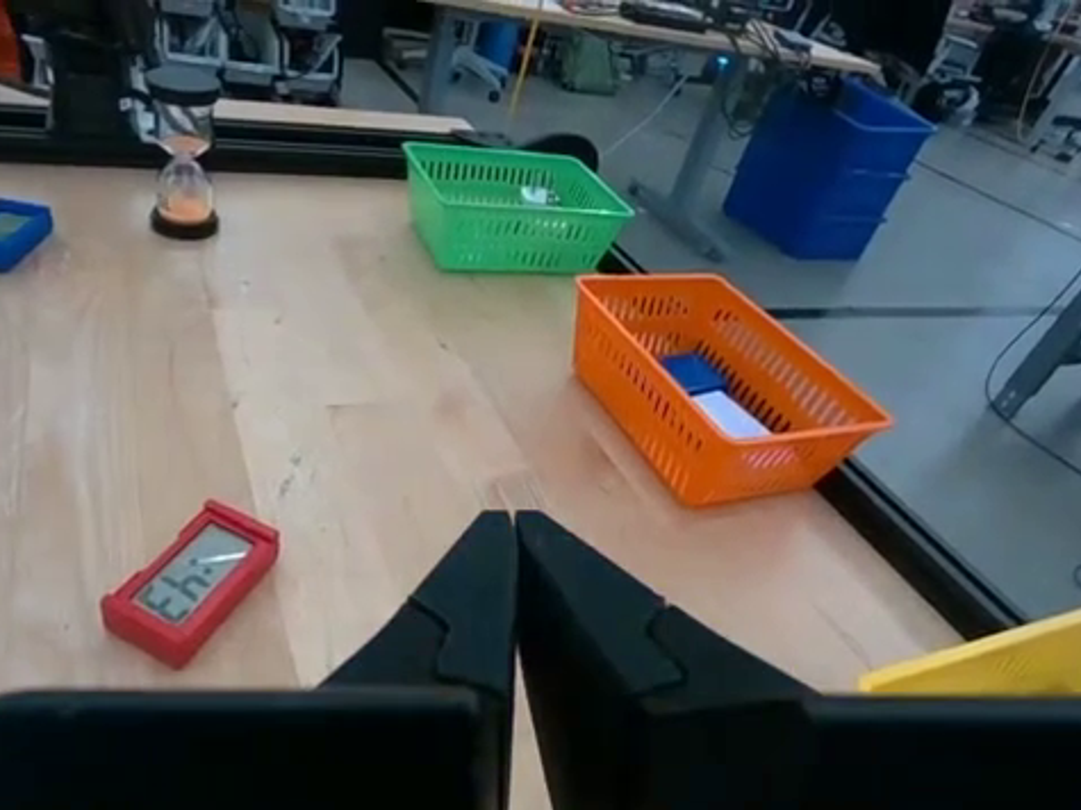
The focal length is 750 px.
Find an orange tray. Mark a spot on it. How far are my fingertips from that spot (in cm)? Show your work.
Where the fingertips would meet: pixel (519, 546), depth ≈ 10.9 cm
Orange tray: pixel (649, 317), depth ≈ 46.4 cm
Ahead = object depth − fingertip depth = 46.4 − 10.9 = 35.5 cm
Right of the fingertips ≈ 11.5 cm
Down from the fingertips ≈ -8.1 cm
Straight-line distance = √(ahead² + right² + down²) = √(35.5² + 11.5² + (-8.1)²) = 38.2 cm
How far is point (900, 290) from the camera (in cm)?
270.4
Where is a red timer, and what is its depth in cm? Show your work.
Location: (174, 601)
Opposite edges: (133, 643), (245, 517)
Size in pixels = √((245 − 133)² + (643 − 517)²) = 169 px
Actual size ≈ 6.2 cm
Depth = focal length × actual size / size in pixels = 750 × 6.2 / 169 = 27.5 cm
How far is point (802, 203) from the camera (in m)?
2.629
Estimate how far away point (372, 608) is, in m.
0.296
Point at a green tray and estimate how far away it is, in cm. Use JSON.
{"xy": [492, 235], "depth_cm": 51.7}
